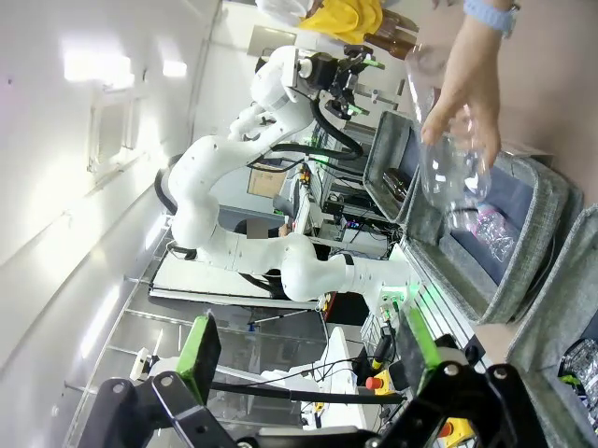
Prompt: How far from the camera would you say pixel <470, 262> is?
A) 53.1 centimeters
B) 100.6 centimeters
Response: A

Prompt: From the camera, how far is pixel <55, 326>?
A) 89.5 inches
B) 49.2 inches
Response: A

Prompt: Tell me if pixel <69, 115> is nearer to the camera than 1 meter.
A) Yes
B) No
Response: B

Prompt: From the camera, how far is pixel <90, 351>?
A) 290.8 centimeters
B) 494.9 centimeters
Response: A

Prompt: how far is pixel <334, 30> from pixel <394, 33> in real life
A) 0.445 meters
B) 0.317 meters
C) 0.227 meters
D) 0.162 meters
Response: A

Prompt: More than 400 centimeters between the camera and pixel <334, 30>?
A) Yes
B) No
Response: B

